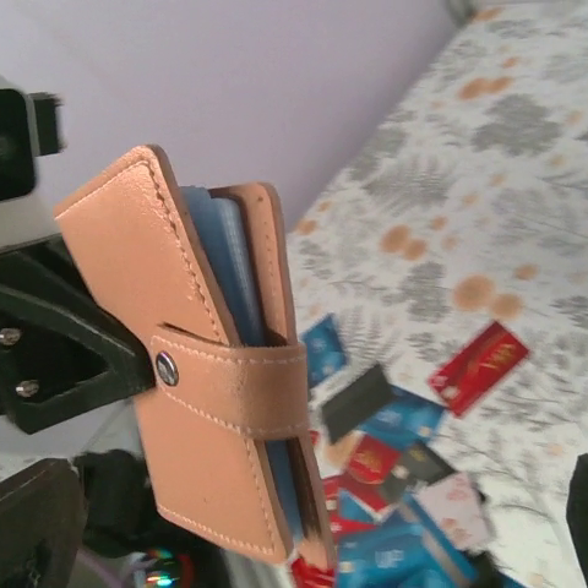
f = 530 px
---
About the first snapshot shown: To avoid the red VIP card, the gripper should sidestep left.
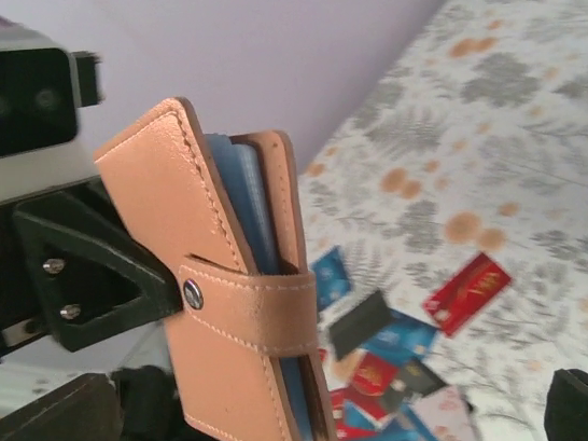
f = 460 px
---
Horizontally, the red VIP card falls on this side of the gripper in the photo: right
